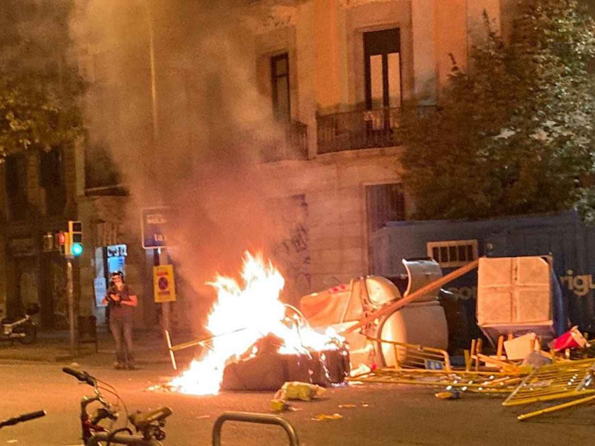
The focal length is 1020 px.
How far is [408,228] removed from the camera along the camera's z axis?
1793cm

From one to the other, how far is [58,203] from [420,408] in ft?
67.1

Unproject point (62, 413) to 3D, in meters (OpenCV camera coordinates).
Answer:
(-2.55, 2.07, 11.04)

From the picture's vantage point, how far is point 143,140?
20009 millimetres

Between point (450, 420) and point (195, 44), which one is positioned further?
point (195, 44)

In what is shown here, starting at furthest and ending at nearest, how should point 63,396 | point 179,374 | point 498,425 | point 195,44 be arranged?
point 195,44
point 179,374
point 63,396
point 498,425

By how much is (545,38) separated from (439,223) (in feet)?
13.7

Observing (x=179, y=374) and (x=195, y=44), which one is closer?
(x=179, y=374)

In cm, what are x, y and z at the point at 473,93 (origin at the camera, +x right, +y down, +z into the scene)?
(323, -238, 1873)

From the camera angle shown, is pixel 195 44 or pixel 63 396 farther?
pixel 195 44

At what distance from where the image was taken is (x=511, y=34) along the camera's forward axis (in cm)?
1943

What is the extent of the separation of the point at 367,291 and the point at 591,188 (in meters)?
7.76

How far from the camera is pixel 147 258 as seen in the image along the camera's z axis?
27272mm

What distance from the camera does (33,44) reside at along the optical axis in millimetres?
20988

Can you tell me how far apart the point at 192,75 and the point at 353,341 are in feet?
29.1

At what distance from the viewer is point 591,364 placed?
1063 centimetres

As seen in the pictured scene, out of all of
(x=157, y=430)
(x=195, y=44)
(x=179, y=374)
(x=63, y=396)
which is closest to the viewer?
(x=157, y=430)

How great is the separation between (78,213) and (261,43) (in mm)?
8492

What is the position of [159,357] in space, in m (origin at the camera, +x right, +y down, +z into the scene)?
(-2.49, 2.43, 18.35)

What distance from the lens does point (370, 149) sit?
2049cm

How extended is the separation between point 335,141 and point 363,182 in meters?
1.03

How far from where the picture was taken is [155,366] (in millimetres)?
16870

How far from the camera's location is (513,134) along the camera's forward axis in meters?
18.6
